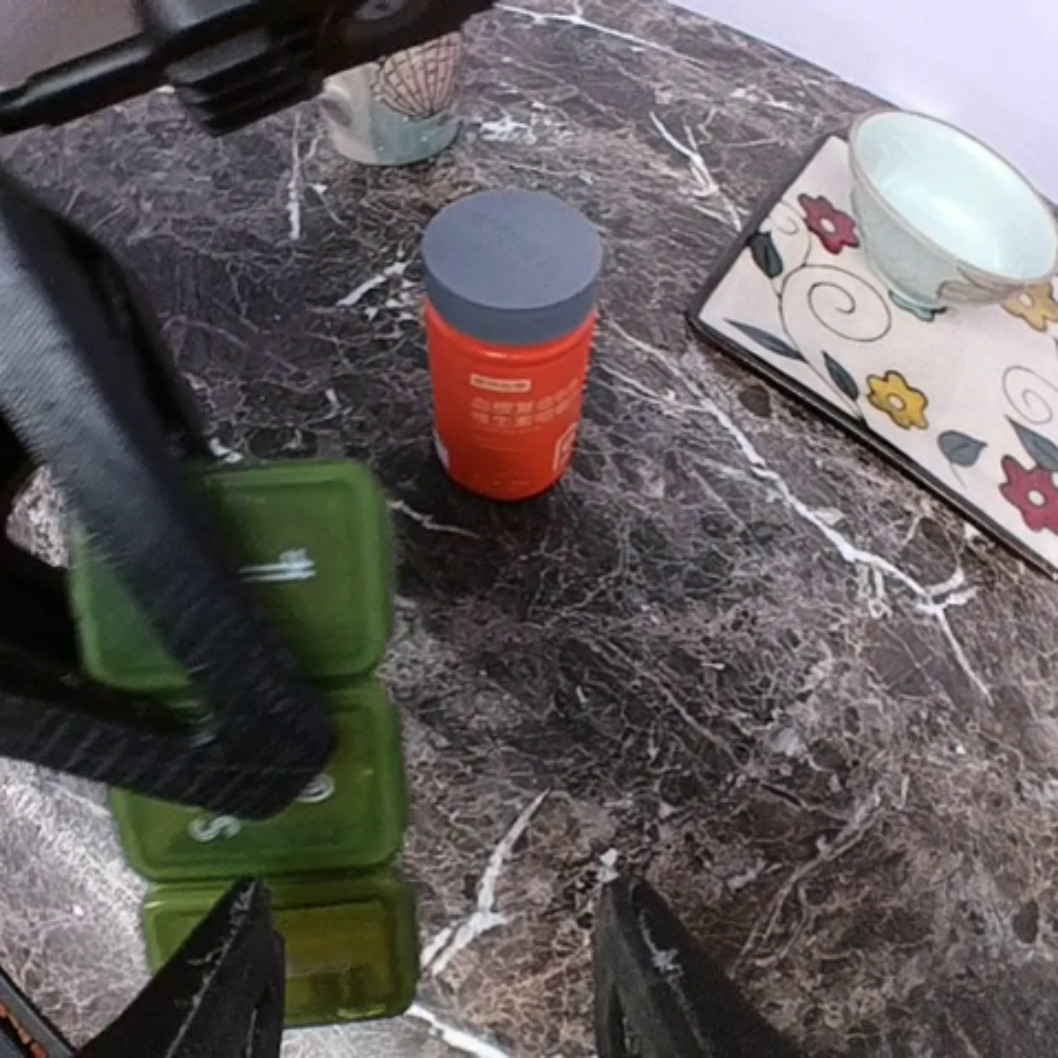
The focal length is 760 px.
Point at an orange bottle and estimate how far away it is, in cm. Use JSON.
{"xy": [512, 258], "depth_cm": 19.8}
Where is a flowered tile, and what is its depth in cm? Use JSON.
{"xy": [981, 402], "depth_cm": 29.1}
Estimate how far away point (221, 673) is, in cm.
8.4
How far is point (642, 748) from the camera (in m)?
0.24
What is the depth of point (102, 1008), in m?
0.21
